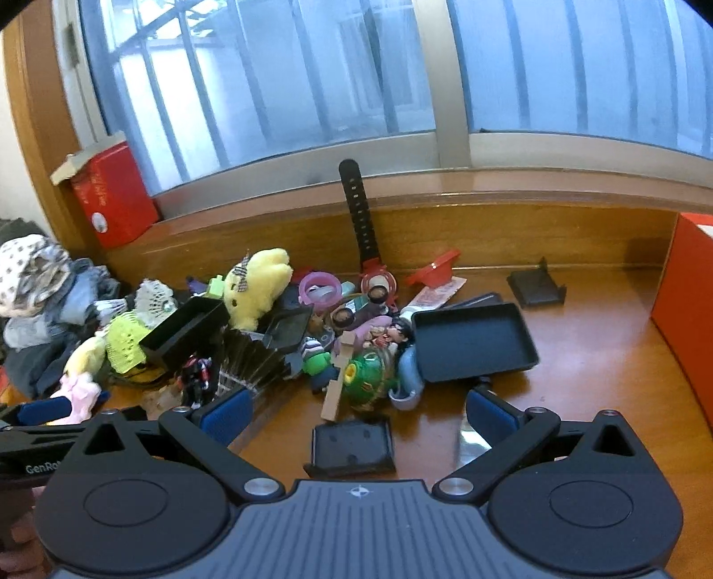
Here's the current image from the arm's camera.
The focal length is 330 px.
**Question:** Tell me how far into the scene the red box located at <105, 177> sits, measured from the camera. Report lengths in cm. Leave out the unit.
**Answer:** 43.6

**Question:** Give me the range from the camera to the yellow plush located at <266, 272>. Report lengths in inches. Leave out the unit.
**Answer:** 13.2

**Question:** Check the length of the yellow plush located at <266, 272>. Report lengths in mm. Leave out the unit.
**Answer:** 92

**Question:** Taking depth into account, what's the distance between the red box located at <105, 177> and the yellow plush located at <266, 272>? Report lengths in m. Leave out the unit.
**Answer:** 0.429

